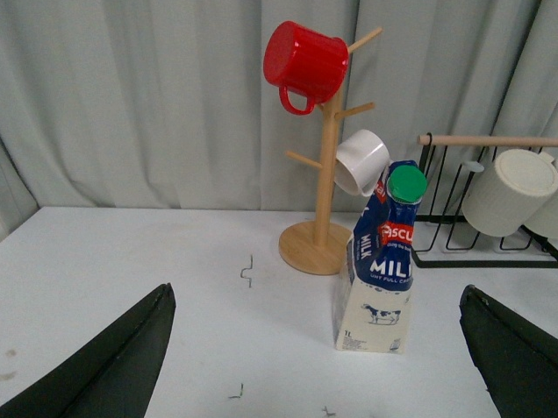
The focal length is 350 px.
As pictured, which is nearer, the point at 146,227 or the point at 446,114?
the point at 446,114

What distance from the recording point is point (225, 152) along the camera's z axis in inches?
21.81

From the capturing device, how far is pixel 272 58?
1.245 feet

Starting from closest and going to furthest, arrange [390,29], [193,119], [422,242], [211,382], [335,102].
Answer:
[211,382] → [335,102] → [390,29] → [193,119] → [422,242]

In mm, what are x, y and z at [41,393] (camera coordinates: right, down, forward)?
(-42, 33, 61)

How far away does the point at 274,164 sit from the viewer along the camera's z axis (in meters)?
0.56

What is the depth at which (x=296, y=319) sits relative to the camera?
423 mm

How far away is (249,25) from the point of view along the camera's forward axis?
0.46 m

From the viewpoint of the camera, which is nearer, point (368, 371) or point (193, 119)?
point (368, 371)

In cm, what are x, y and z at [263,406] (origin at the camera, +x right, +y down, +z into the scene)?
(-1.5, 18.8, 32.9)

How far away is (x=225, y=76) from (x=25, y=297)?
0.39 m

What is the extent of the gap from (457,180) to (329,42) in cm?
32.9

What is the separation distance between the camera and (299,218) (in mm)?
622

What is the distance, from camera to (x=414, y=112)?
521mm

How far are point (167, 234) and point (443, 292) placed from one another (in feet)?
1.39

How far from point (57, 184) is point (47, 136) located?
0.310ft

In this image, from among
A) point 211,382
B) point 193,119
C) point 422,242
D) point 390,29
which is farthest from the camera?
point 422,242

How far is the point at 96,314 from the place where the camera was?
16.66 inches

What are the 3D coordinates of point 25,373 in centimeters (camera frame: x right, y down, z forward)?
(-26.0, 16.9, 35.2)

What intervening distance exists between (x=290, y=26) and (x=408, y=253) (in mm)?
249

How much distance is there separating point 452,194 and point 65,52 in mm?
616

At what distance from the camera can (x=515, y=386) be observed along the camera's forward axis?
0.08 m
